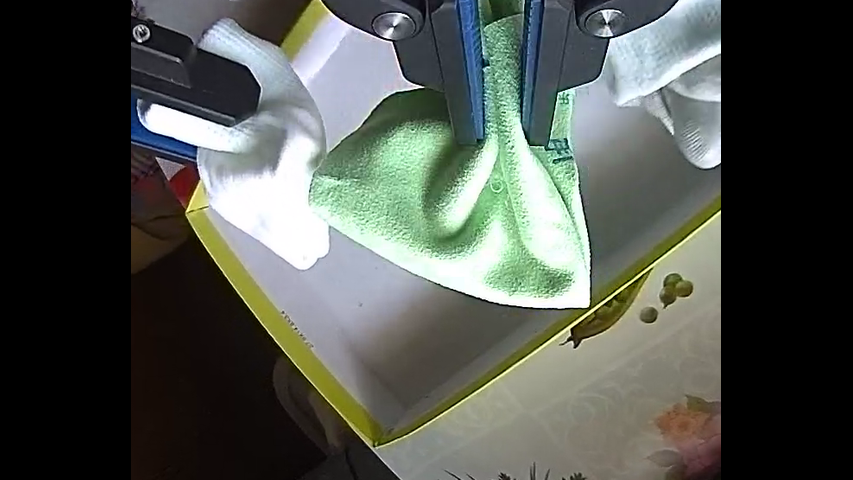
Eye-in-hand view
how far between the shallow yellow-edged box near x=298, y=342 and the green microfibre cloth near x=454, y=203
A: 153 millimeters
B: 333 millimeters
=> A
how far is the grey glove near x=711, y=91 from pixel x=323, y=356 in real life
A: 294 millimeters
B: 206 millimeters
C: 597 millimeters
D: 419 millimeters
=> B
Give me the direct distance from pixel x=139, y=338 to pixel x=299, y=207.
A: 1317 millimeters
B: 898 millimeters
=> B
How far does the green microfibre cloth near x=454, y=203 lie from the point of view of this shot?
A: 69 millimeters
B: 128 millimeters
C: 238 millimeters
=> B
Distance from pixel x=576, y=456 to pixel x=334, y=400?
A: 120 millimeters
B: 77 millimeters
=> A
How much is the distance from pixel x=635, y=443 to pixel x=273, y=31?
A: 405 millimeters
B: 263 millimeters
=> B
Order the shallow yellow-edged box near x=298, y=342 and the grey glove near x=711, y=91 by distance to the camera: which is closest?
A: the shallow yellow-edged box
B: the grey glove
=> B
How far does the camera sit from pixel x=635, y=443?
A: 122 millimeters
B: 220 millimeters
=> B
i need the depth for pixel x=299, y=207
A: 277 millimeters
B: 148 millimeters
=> B
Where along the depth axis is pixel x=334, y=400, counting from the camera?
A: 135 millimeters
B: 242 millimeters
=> B
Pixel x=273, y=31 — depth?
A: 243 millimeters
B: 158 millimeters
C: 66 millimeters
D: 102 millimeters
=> A
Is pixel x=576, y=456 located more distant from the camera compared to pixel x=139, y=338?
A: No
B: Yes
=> A
